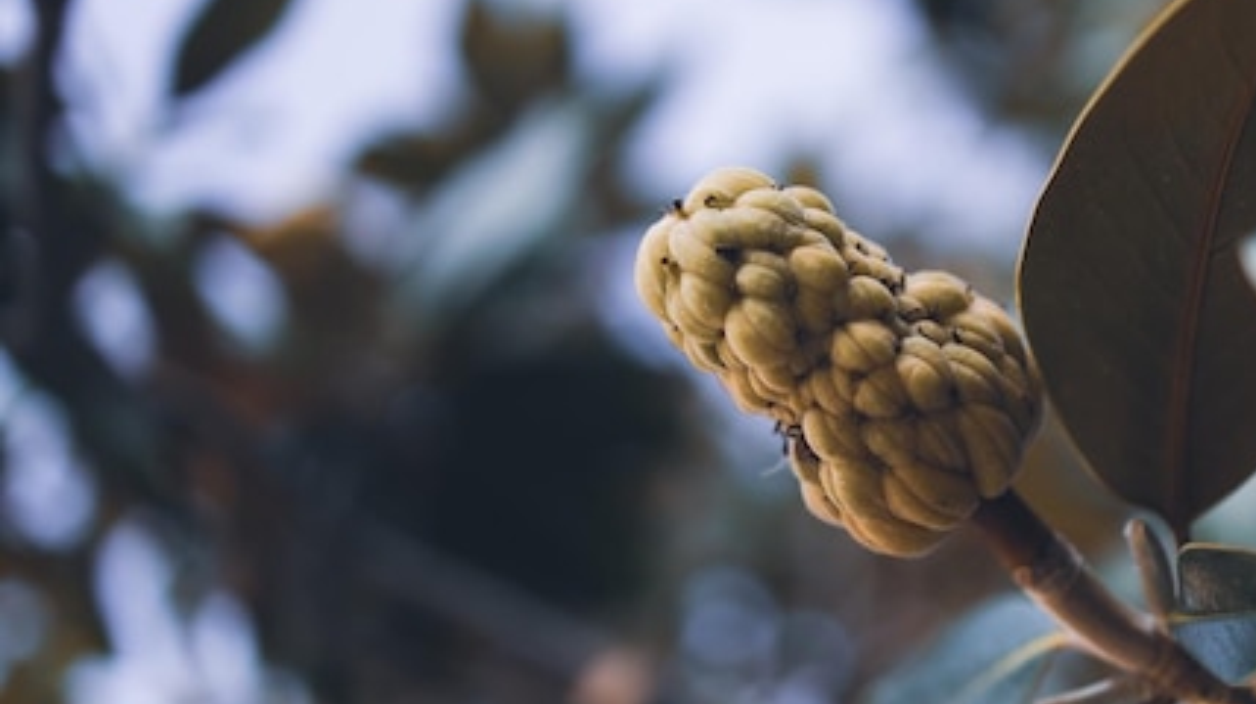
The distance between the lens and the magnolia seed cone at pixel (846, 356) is 18.8 inches.
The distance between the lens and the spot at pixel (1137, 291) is 19.6 inches.
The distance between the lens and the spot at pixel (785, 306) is 18.6 inches.
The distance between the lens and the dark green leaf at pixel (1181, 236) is 19.2 inches.
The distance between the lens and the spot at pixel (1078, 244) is 19.4 inches.
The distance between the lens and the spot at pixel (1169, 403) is 20.3 inches.
